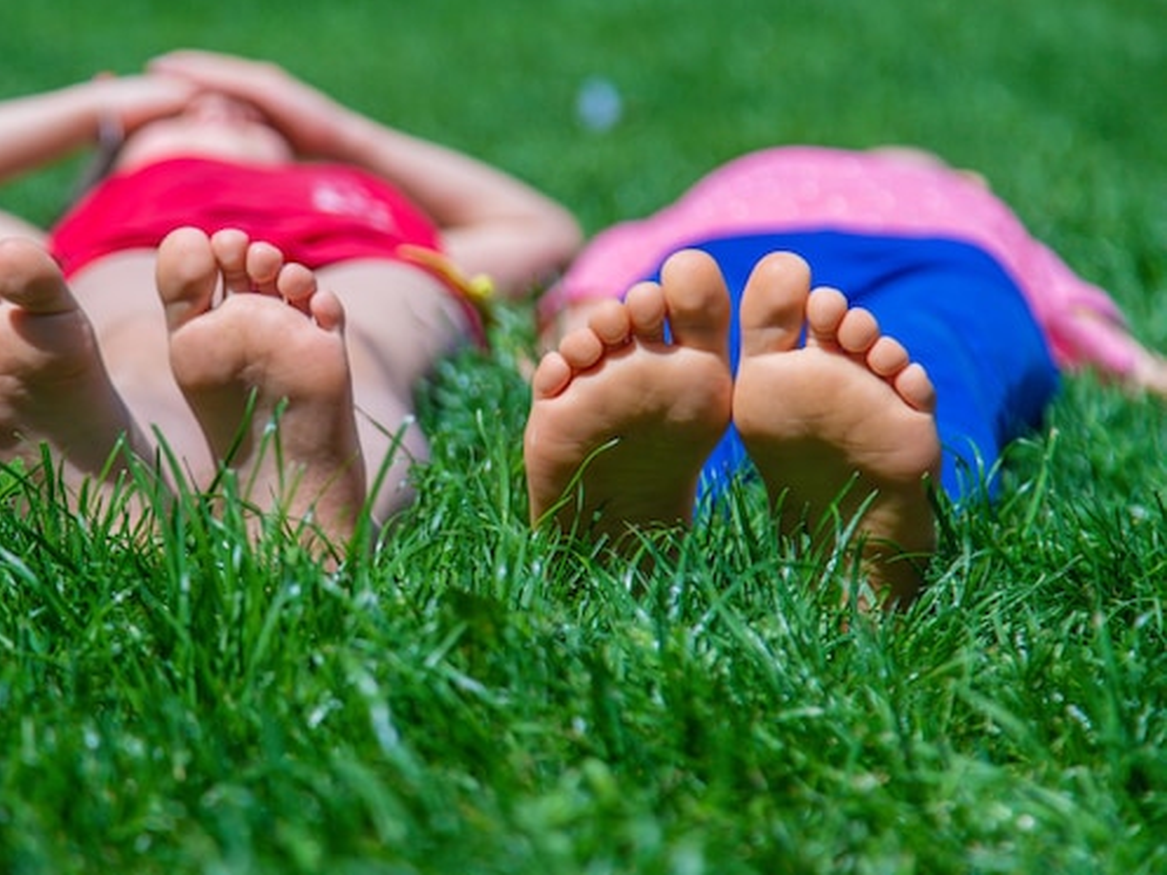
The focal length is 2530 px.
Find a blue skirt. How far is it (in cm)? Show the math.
Location: (933, 329)
Opposite edges: (698, 245), (1046, 399)
Apparent span = sqrt((1046 - 698)^2 + (399 - 245)^2) = 381 px
Real span ≈ 23.9 cm
Depth = focal length * real span / apparent span = 2530 * 23.9 / 381 = 158.7 cm
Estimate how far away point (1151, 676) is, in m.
1.220
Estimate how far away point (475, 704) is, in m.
1.177
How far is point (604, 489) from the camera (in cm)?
131.9
